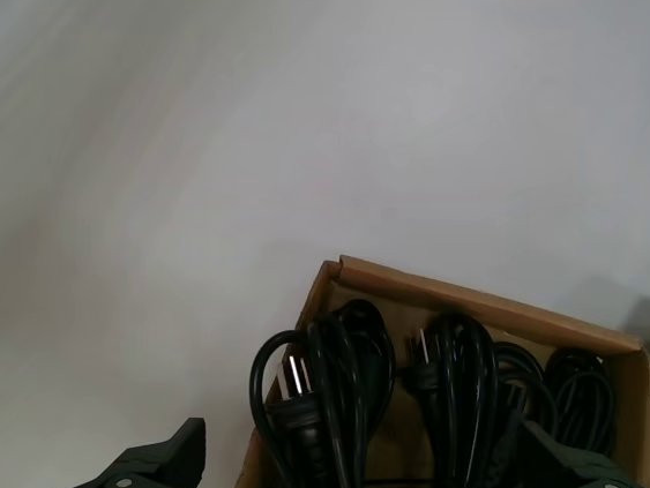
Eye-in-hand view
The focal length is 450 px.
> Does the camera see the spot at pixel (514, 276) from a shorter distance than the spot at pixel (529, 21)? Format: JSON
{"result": true}
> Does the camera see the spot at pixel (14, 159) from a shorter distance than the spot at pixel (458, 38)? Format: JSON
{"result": true}
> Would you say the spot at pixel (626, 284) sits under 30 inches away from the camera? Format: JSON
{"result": true}
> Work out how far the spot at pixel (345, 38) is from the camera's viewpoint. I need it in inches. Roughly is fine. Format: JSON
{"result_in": 13}
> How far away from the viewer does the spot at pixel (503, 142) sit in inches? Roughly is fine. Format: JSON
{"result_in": 13}
